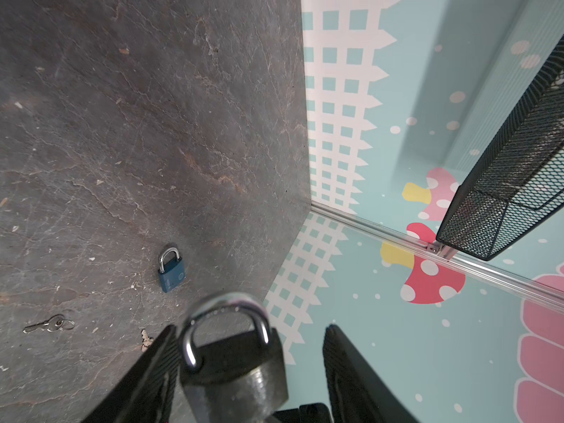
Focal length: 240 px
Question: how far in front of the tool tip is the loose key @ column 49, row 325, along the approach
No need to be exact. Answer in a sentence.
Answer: In the gripper's forward direction, the gap from the tips to the loose key @ column 49, row 325 measures 4 inches.

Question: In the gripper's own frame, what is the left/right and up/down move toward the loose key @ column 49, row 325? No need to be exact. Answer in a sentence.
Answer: To line the gripper up with the loose key @ column 49, row 325 in its own frame, it should move 7 inches to the left and 4 inches down.

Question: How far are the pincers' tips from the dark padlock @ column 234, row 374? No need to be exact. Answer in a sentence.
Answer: The dark padlock @ column 234, row 374 sits 1 inch from the gripper's fingertips.

